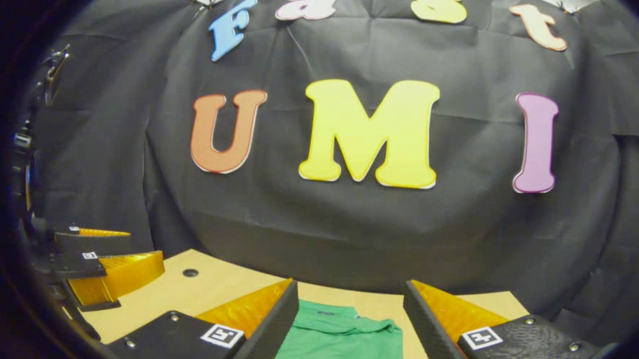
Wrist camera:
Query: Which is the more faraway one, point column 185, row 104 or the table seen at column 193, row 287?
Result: point column 185, row 104
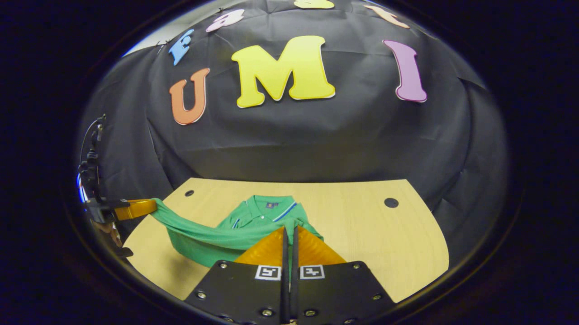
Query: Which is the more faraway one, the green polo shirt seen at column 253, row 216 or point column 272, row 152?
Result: point column 272, row 152
